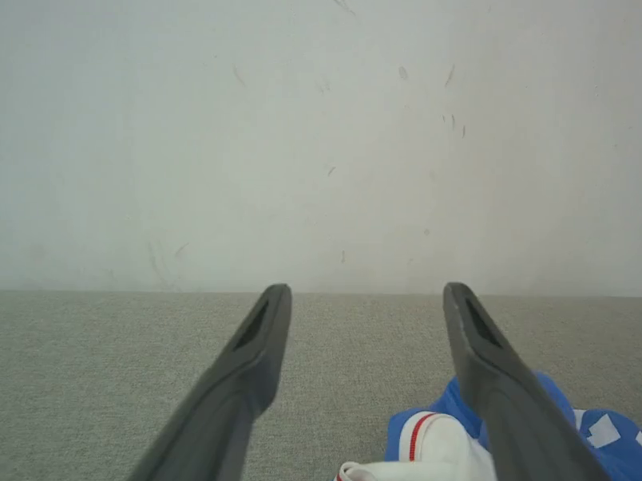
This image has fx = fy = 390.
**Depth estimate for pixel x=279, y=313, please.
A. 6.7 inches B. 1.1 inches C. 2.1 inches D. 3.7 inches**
D

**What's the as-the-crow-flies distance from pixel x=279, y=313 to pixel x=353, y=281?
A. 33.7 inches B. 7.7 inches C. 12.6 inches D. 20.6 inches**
D

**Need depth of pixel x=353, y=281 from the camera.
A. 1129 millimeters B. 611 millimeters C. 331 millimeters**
B

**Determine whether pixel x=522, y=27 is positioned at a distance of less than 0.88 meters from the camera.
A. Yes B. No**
A

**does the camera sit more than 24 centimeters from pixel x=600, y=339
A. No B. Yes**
B

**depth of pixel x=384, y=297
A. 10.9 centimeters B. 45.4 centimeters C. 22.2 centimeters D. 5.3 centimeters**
B

